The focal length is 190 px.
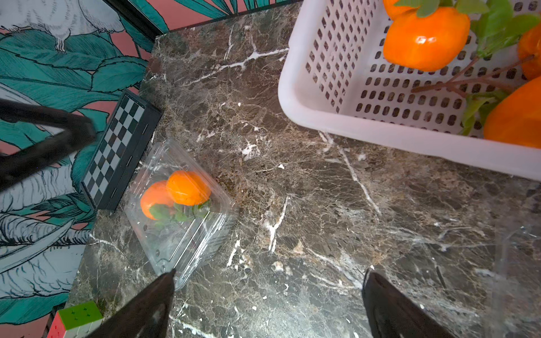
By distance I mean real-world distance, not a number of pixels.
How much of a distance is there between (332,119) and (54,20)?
0.613 m

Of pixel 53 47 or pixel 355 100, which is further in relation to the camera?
pixel 53 47

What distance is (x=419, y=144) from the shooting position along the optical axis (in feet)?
0.354

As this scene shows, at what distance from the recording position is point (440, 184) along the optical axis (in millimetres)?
184

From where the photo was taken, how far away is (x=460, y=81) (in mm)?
180

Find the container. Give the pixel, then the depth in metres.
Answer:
[178, 211], 0.322 metres

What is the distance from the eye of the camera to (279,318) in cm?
22.7

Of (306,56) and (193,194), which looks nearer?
(306,56)

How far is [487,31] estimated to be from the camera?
159mm

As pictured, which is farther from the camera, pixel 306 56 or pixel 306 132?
pixel 306 132

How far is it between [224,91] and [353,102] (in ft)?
0.750

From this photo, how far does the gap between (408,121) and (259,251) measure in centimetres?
22.5

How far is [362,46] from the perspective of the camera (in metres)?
0.224

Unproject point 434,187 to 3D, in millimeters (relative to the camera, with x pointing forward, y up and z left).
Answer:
(186, -12, -163)

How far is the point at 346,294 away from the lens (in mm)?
201

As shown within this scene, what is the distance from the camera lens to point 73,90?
0.435 meters

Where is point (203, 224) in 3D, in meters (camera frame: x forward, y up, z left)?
(0.297, -0.075, 0.100)

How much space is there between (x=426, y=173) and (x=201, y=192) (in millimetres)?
272
